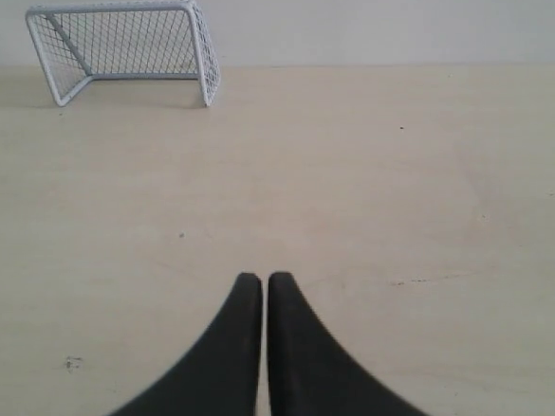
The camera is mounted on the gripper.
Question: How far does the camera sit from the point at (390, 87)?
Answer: 59.2 cm

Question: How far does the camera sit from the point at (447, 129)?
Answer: 50.4 cm

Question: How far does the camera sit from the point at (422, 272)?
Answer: 34.9 cm

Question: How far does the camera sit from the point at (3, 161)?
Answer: 50.2 cm

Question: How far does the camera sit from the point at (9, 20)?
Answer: 66.8 cm

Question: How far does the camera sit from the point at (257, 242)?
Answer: 38.3 cm

